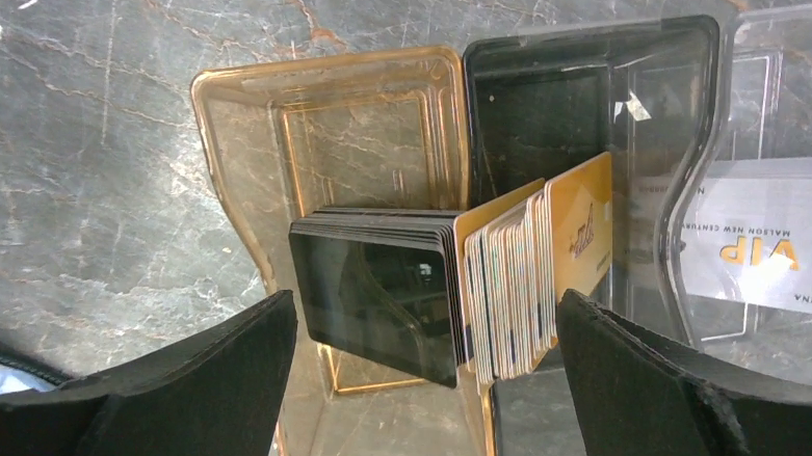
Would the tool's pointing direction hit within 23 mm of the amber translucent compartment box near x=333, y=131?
No.
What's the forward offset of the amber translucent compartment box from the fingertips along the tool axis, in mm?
84 mm.
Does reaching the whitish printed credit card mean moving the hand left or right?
Right.
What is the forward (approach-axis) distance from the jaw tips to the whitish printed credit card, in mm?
34 mm.
